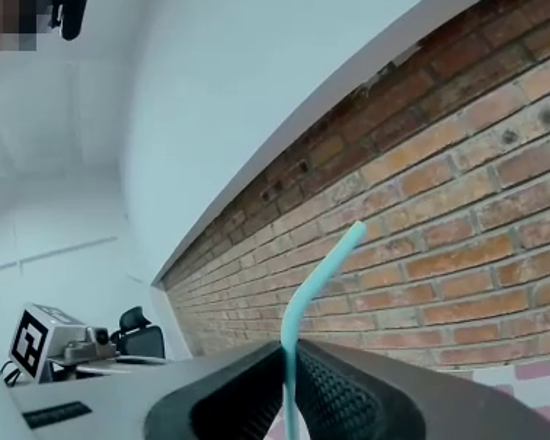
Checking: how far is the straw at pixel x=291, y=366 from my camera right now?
Approx. 96 mm
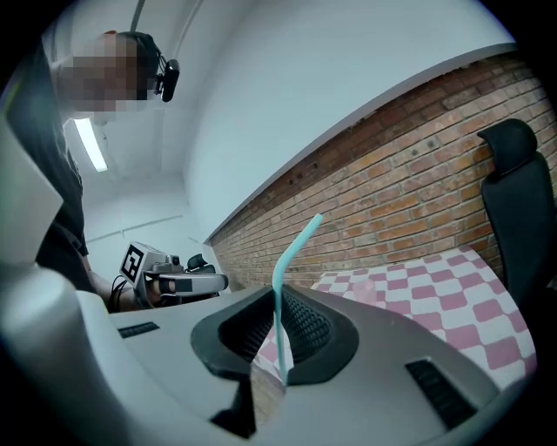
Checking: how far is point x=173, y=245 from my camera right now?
Approx. 2146 mm
